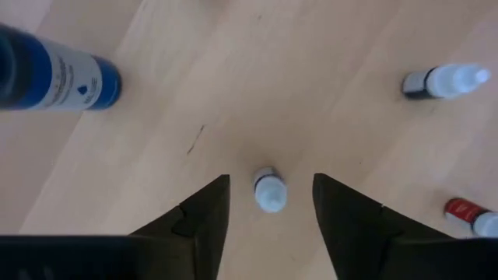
### Is 2.2 inches more than the distance from the fingertips to the tiny bottle at <270, 190>?
Yes

